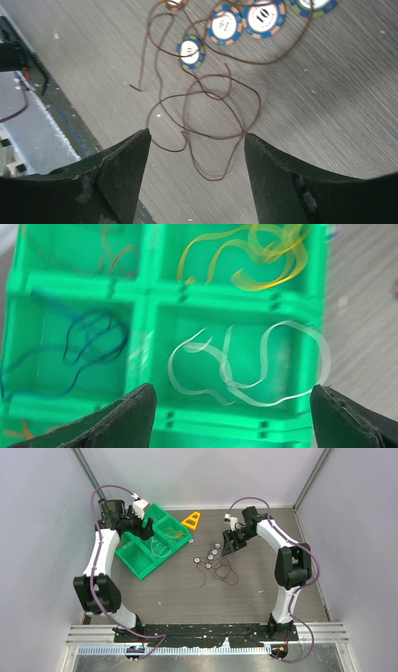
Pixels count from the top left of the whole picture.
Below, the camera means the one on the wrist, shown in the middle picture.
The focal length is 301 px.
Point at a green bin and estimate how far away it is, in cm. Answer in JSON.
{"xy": [226, 419], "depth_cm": 28.3}
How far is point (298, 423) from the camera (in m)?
0.304
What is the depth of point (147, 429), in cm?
13.2
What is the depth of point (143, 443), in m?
0.126
